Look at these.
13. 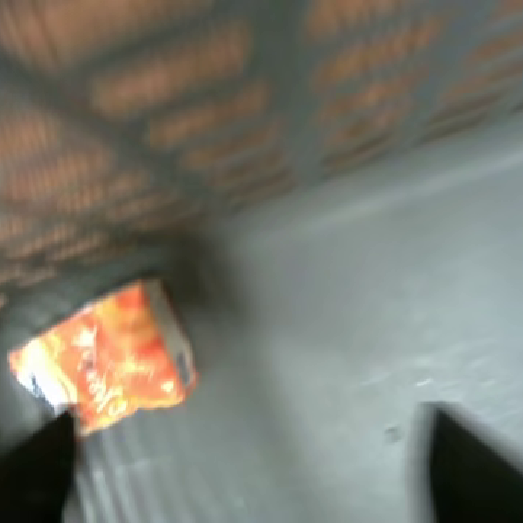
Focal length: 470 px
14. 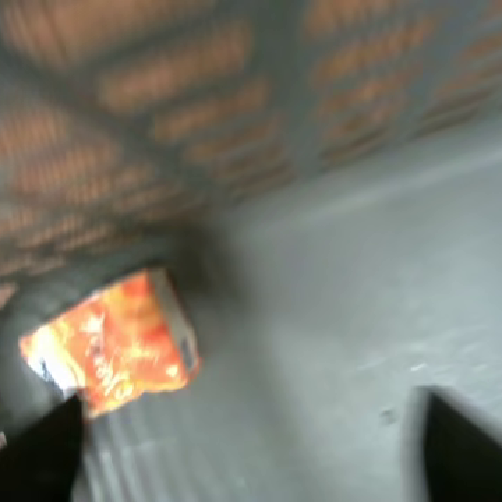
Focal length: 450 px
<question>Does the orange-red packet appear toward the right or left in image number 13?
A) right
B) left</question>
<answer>B</answer>
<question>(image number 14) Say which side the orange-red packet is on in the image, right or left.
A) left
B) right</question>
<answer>A</answer>
